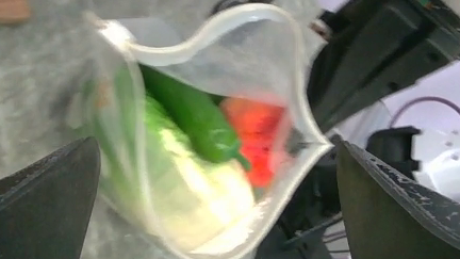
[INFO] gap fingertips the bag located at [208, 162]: 0.18 meters.
